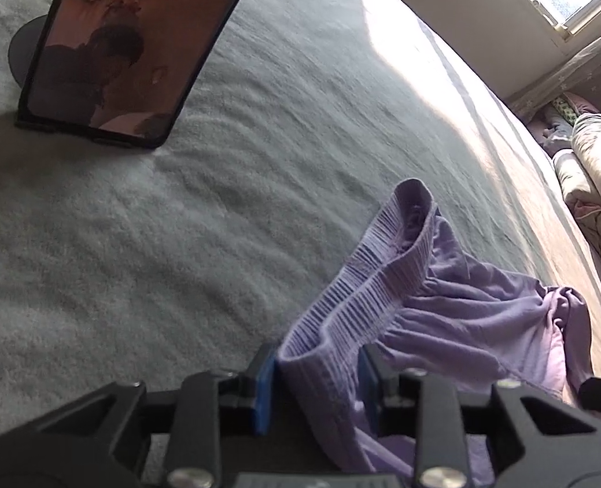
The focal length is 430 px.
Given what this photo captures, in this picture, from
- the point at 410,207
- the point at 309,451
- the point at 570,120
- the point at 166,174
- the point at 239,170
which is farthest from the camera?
the point at 570,120

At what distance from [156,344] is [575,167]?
1.392 meters

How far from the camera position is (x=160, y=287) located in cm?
15.3

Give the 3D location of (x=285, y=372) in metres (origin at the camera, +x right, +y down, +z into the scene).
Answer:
(-0.005, 0.045, 0.148)

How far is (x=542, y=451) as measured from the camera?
2.32 inches

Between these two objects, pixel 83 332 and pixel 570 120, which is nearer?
pixel 83 332

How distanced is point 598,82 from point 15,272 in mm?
2703

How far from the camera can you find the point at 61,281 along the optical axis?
12.8cm

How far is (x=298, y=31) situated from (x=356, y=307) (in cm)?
32.7

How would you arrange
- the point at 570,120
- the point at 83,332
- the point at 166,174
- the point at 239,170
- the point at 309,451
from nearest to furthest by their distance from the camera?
1. the point at 83,332
2. the point at 309,451
3. the point at 166,174
4. the point at 239,170
5. the point at 570,120

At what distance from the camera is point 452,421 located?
0.249ft

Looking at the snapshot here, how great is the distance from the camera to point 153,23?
0.511ft

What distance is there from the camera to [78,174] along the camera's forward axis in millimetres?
156

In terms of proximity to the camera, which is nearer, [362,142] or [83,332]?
[83,332]

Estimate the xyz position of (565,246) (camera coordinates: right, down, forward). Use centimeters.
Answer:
(50.1, 0.3, 71.0)

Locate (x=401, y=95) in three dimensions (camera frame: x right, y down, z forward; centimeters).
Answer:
(12.4, -18.6, 50.7)

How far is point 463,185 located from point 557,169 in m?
1.091

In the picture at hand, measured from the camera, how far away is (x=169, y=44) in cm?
16.6

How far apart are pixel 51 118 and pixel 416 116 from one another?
1.408 feet

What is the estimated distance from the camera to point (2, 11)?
169mm

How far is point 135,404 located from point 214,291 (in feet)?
0.282

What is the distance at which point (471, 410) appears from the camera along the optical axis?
0.296 ft

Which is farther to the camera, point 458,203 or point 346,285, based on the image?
point 458,203
